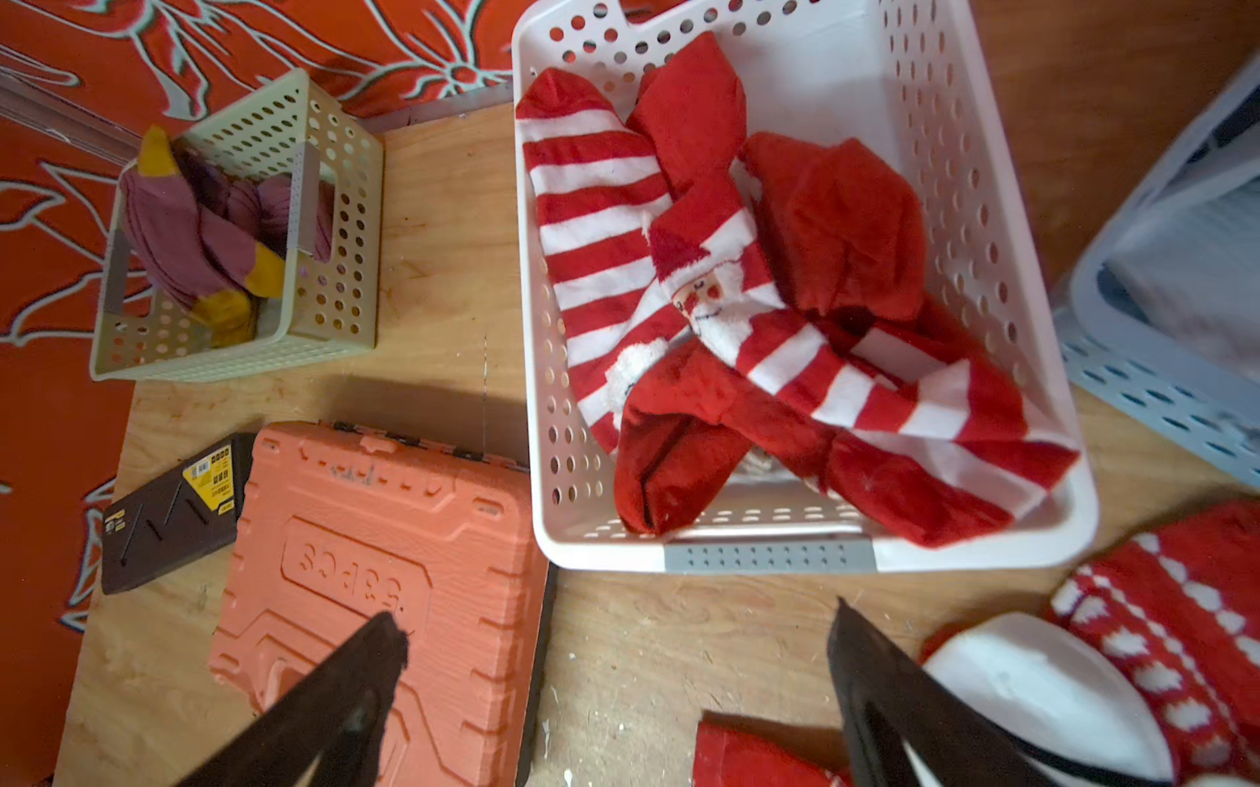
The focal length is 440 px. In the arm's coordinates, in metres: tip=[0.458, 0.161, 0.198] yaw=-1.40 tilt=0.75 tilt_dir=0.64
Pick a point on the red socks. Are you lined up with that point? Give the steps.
Red socks: at (818, 238)
Spot straight below the gripper: (709, 560)
Offset right in the image ≈ 0.050 m
Offset up in the image ≈ 0.120 m
Image right, in the arm's axes = (cos(yaw), sin(yaw)) = (cos(-1.40), sin(-1.40)) = (0.170, -0.985)
Image up, in the arm's axes = (-sin(yaw), cos(yaw)) = (0.985, 0.170)
Move = offset right × image right + offset up × image up = 0.050 × (0.170, -0.985) + 0.120 × (0.985, 0.170) = (0.127, -0.029) m
Goal = tip + move = (0.458, 0.161) + (0.127, -0.029) = (0.585, 0.132) m
Distance to move = √(0.127² + (-0.029)²) = 0.130 m
Lined up (within 0.02 m)? 0.130 ≥ 0.02, so no
